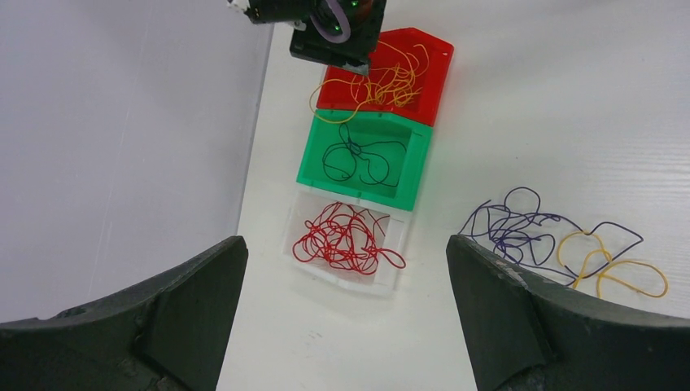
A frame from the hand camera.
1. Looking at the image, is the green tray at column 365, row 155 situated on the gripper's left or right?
Right.
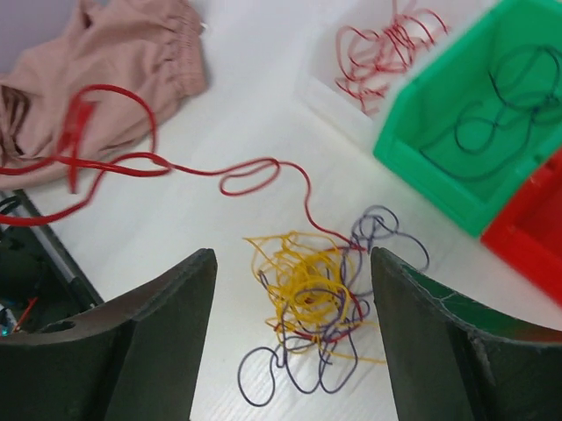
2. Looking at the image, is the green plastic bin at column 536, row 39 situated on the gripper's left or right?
Right.
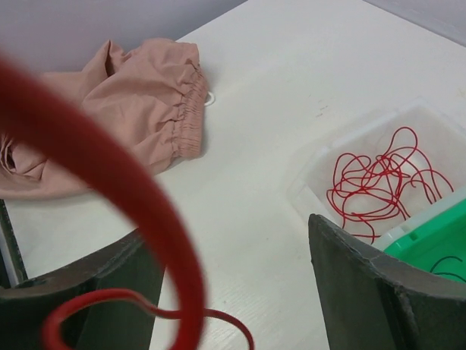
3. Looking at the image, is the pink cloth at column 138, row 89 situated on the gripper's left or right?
Left.
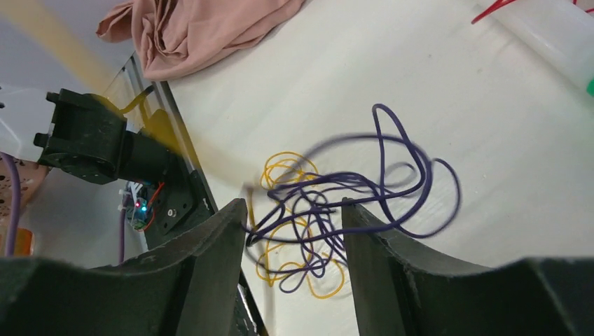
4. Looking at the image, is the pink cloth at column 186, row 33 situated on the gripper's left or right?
Left.
